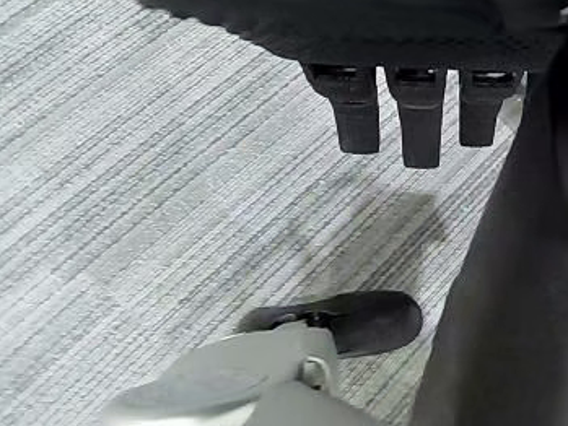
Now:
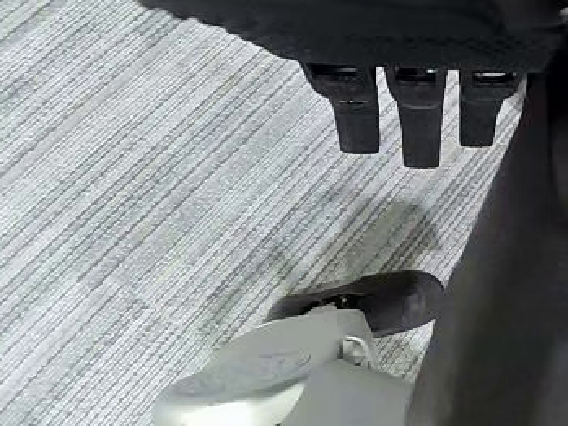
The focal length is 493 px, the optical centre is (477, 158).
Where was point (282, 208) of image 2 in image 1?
[265, 217]
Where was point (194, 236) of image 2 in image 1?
[173, 237]
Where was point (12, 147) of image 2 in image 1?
[0, 132]
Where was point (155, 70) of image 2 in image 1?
[151, 66]
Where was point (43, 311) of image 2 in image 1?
[14, 300]
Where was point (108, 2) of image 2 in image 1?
out of view
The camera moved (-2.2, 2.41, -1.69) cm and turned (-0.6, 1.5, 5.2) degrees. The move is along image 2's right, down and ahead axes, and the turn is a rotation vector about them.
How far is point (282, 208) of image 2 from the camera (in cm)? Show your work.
Match in image 1: (265, 217)
Lens distortion: small
Without the rotation = (265, 217) rotated by (0.6, -1.5, -5.2) degrees = (256, 232)
Parallax in x = 256 − 282 = -26 px
Pixels from centre = 256 − 477 = -221 px
Depth = (focal length × move right − pixels from centre × move ahead) / parallax = (493 × (-2.2) − (-221) × (-1.69)) / (-26) = (-1084.6 − 373.49) / (-26) = -1458.09 / (-26) = 56.1 cm
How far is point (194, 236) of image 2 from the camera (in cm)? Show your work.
Match in image 1: (173, 237)
Lens distortion: small
Without the rotation = (173, 237) rotated by (0.6, -1.5, -5.2) degrees = (164, 261)
Parallax in x = 164 − 194 = -30 px
Pixels from centre = 164 − 477 = -313 px
Depth = (focal length × move right − pixels from centre × move ahead) / parallax = (493 × (-2.2) − (-313) × (-1.69)) / (-30) = (-1084.6 − 528.97) / (-30) = -1613.57 / (-30) = 53.8 cm
